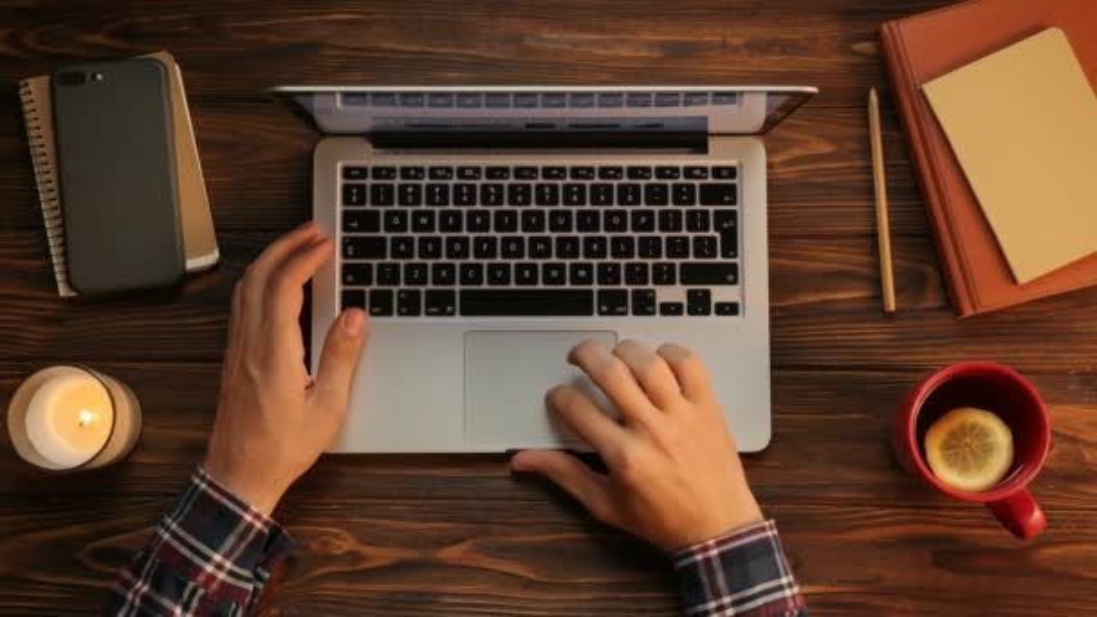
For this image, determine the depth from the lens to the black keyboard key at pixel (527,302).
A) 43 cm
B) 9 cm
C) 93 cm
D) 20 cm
C) 93 cm
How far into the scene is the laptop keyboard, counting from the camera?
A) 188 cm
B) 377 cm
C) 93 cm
C) 93 cm
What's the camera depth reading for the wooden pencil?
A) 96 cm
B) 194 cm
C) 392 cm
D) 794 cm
A) 96 cm
